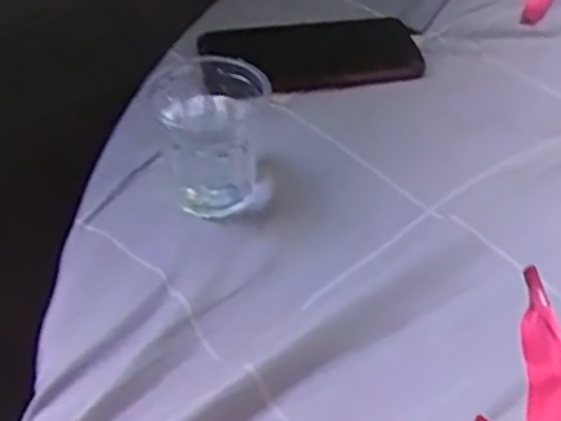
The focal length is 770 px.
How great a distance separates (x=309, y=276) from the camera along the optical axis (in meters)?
0.428

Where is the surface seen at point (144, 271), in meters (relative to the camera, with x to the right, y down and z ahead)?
(-0.076, 0.034, 0.432)

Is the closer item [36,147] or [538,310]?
[538,310]

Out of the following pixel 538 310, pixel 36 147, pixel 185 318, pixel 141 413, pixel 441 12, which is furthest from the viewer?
pixel 441 12

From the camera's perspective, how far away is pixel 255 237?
0.450m

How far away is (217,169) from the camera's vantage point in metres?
0.492

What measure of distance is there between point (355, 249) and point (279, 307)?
0.060 meters

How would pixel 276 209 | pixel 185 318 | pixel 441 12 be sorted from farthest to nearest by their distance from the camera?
pixel 441 12, pixel 276 209, pixel 185 318

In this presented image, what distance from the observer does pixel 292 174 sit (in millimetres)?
488

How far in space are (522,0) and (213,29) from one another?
0.891 feet

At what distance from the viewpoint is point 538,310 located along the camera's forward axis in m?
0.238

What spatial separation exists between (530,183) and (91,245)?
0.910 ft

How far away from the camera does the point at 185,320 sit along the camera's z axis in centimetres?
40.5

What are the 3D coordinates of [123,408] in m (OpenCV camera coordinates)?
(-0.074, 0.093, 0.365)

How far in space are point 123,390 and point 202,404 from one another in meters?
0.041

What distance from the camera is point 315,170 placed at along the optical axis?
49.9 cm

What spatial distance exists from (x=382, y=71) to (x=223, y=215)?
18.3 centimetres

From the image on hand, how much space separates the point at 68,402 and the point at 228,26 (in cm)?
33.3

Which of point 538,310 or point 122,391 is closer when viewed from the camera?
point 538,310

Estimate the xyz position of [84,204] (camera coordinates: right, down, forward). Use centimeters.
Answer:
(-11.9, -0.4, 47.0)

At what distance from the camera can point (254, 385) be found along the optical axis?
0.366 m

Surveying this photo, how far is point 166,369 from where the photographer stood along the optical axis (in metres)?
0.382

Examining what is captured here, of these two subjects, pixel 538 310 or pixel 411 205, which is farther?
pixel 411 205
